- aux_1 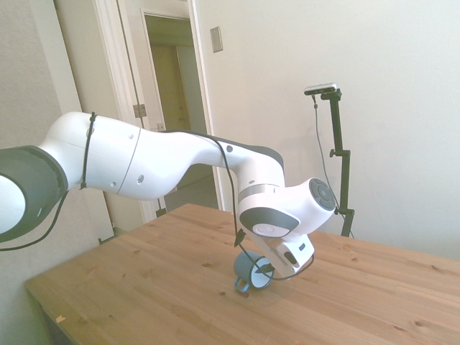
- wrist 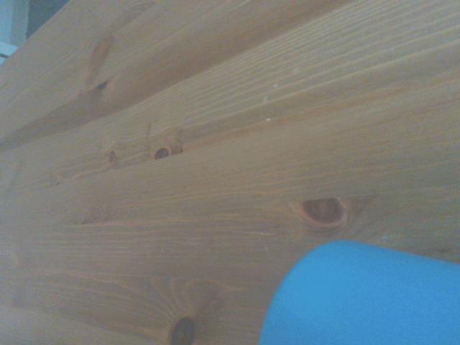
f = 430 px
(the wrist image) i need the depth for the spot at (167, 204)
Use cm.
33.3 centimetres.

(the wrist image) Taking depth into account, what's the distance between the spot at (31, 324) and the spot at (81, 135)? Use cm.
21.5 centimetres.

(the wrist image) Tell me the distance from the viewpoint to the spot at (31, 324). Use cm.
48.1 centimetres.

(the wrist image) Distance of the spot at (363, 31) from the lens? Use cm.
23.0 centimetres.

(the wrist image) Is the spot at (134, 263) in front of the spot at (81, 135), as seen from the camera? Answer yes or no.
Yes.

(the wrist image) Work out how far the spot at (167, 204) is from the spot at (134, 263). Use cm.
6.1 centimetres.

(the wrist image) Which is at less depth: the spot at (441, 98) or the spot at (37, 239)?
The spot at (441, 98).

